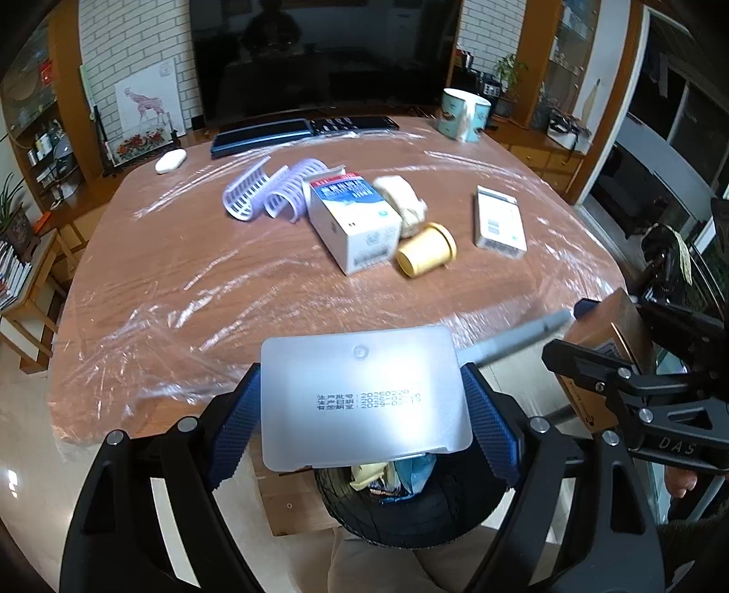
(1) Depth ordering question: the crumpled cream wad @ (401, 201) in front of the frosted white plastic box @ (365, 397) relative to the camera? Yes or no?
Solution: No.
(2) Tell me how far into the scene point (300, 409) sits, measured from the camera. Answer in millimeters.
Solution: 95 millimeters.
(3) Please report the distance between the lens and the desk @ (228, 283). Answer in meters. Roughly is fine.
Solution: 0.21 meters.
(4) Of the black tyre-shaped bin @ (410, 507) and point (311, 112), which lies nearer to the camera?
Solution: The black tyre-shaped bin @ (410, 507).
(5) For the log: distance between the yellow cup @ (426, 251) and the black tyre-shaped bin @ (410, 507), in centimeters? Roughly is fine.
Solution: 37 centimeters.
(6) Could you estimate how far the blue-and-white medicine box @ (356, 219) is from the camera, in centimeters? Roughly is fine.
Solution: 20 centimeters.
